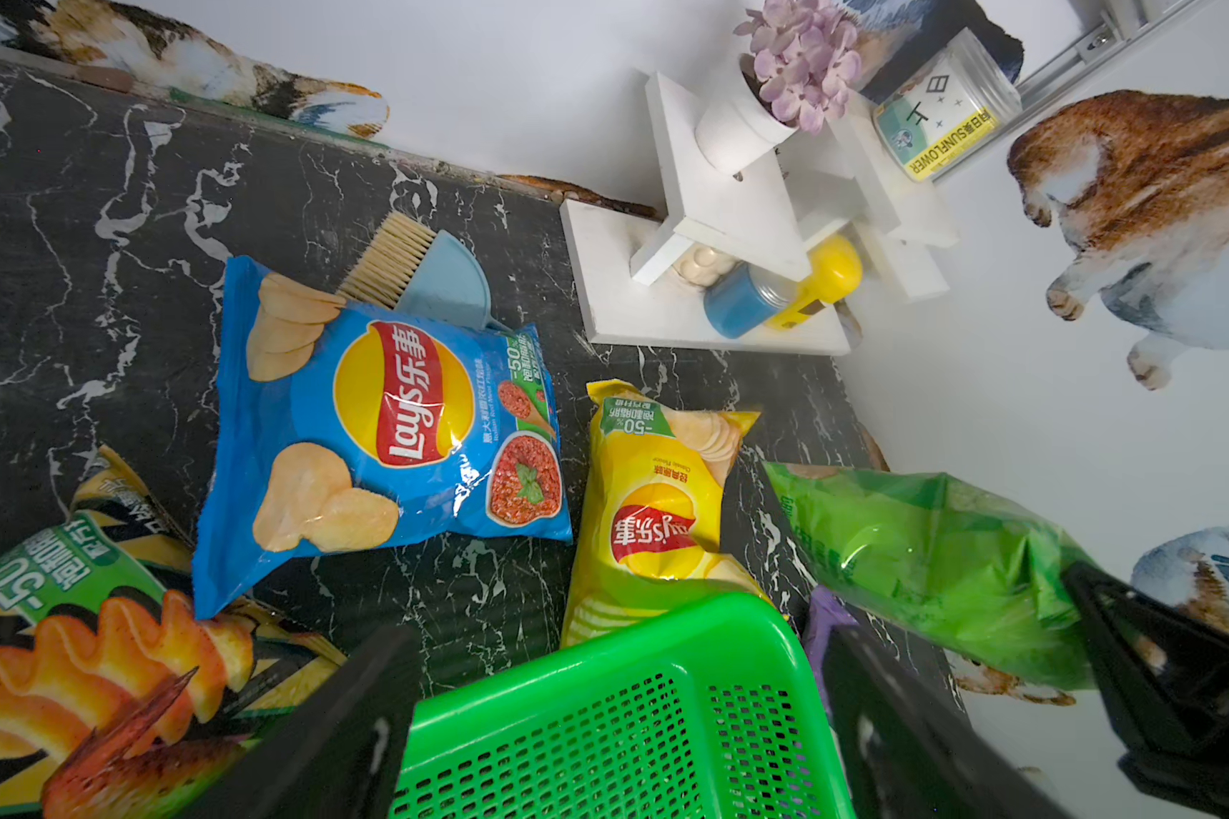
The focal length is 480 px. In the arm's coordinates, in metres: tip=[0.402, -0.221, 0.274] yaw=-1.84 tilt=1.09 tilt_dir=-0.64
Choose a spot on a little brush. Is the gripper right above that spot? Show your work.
Little brush: pixel (448, 279)
Where the gripper would land: (375, 662)
Offset right in the picture ≈ -0.007 m, after correcting for the viewing angle (in raw pixels, the point is right of the landing spot)
Offset up in the picture ≈ 0.261 m
Picture right, in the arm's axes = (cos(yaw), sin(yaw)) = (cos(-1.84), sin(-1.84)) = (-0.266, -0.964)
Picture up, in the arm's axes = (-sin(yaw), cos(yaw)) = (0.964, -0.266)
Move = offset right · picture right + offset up · picture up = -0.007 · (-0.266, -0.964) + 0.261 · (0.964, -0.266) = (0.253, -0.063) m
Target = tip + move = (0.402, -0.221) + (0.253, -0.063) = (0.655, -0.284) m
Distance to move = √(0.253² + (-0.063)²) = 0.261 m
Lined up (within 0.02 m)? 0.261 ≥ 0.02, so no
